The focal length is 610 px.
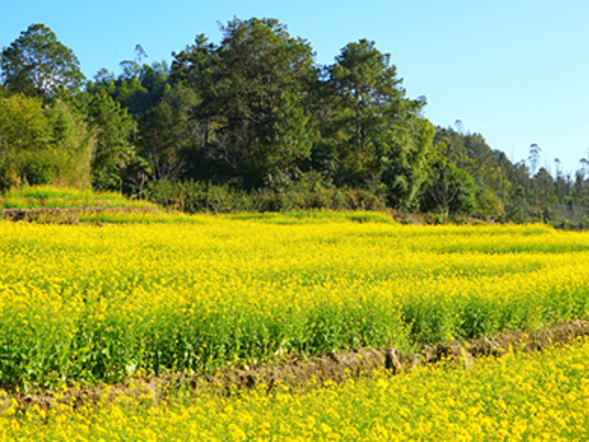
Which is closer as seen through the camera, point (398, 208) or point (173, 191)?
point (173, 191)

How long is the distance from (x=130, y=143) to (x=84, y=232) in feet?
93.3

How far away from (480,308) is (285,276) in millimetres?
4082

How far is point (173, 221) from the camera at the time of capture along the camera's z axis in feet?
72.1

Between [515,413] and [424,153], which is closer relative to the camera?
[515,413]

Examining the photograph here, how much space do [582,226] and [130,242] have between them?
49.7m

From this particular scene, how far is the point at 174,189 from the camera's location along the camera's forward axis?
99.6 feet

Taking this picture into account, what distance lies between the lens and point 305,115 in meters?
37.4

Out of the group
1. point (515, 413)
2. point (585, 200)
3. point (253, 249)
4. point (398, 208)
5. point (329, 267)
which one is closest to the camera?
point (515, 413)

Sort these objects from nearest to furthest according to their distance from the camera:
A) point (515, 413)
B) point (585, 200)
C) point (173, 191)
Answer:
1. point (515, 413)
2. point (173, 191)
3. point (585, 200)

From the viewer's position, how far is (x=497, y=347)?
856 centimetres

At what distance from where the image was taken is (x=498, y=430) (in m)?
4.76

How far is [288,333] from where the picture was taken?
25.6 ft

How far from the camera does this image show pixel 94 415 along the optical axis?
5.66 meters

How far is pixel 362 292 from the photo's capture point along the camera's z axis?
9326 millimetres

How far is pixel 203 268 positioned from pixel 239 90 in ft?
92.9

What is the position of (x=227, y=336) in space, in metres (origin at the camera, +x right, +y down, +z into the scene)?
(-0.78, 1.36, 7.34)

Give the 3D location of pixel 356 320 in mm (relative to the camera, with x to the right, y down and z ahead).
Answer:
(871, 1359, 8449)

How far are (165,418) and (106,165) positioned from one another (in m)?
30.1

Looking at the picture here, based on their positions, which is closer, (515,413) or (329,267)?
(515,413)

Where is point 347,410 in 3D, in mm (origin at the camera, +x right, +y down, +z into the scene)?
(473, 1652, 5393)

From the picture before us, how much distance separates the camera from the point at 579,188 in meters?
76.6

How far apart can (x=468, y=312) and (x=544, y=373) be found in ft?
8.59
